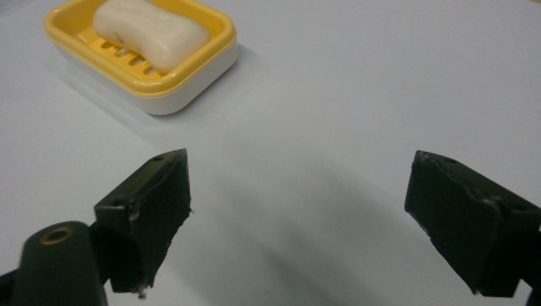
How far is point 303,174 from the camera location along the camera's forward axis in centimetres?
18.4

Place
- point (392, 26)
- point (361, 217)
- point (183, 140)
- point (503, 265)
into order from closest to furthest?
point (503, 265), point (361, 217), point (183, 140), point (392, 26)

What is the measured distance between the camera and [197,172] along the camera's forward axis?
0.600 feet

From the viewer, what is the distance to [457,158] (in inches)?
7.60

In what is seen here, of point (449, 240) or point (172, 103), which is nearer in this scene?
point (449, 240)

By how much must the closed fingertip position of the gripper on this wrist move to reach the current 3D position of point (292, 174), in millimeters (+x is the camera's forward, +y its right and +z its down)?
(72, 6, 8)

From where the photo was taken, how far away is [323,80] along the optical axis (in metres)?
0.230

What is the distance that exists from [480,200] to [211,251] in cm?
13.2

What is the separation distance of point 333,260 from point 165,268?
94mm

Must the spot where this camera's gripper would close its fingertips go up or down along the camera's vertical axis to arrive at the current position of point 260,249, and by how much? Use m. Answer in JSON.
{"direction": "down", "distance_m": 0.049}

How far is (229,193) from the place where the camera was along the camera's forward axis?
17.6cm

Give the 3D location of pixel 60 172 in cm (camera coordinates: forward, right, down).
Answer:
(18.1, -13.7, 1.3)

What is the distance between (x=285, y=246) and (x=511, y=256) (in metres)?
0.112

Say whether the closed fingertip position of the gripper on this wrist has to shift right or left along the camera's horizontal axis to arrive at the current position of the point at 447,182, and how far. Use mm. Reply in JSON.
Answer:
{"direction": "right", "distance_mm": 39}

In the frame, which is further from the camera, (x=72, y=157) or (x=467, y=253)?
(x=72, y=157)

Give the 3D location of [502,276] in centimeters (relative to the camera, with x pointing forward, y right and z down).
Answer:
(6.4, 5.3, 2.8)

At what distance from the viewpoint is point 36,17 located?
267mm

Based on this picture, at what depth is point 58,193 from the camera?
0.173 meters

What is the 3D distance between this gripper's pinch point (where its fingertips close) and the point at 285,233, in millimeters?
66

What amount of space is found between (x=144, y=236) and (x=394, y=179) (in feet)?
0.535

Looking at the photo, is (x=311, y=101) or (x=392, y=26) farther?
(x=392, y=26)

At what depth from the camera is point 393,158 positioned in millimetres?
192

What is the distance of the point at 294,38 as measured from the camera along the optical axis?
258 mm

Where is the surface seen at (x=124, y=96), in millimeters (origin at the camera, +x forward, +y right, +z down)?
(195, -103, -40)

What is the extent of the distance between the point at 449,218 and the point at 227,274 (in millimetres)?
116

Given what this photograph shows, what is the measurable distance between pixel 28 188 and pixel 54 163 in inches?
0.78

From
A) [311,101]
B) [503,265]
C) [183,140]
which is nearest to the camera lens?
[503,265]
